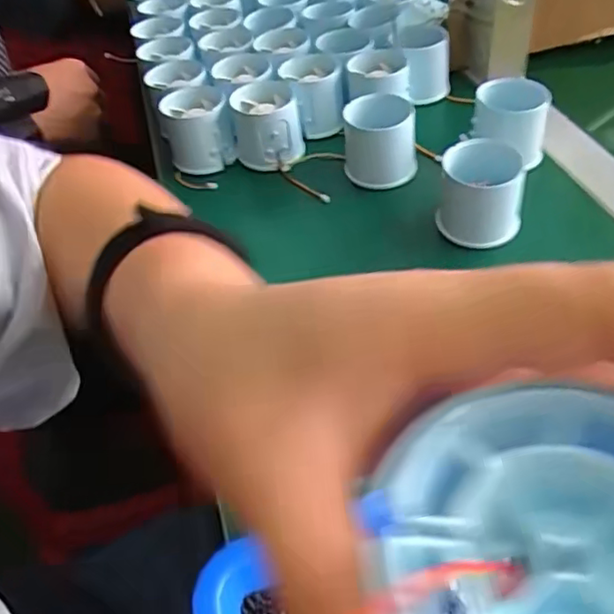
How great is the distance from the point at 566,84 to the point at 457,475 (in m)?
0.59

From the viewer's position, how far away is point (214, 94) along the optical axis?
0.48 meters

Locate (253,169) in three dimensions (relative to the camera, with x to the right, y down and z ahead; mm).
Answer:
(-44, -113, 486)

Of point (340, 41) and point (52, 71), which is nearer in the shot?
point (340, 41)

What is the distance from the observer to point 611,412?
0.310 feet

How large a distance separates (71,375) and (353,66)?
1.122 ft

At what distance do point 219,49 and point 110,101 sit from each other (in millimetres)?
171

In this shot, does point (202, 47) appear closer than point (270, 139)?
No

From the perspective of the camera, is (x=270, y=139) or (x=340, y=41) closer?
(x=270, y=139)

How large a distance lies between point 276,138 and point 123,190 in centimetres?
21.9

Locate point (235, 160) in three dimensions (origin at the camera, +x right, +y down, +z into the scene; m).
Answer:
(-0.059, -0.123, 0.493)

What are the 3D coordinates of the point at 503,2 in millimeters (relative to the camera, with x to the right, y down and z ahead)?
(162, -251, 468)

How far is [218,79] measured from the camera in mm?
499

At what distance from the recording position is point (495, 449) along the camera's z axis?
3.88 inches

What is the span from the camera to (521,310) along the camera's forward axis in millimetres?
103

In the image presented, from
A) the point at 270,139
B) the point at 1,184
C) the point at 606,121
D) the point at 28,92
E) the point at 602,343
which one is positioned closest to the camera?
the point at 602,343

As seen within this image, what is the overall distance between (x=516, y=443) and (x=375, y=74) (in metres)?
0.44

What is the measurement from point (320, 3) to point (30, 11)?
803 millimetres

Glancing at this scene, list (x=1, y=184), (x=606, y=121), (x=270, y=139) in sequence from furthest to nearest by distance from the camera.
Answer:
(x=606, y=121)
(x=270, y=139)
(x=1, y=184)

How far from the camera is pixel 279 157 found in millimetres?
478

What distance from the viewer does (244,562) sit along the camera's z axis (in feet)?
0.86

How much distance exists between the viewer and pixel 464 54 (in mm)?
545

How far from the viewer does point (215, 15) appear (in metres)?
0.59
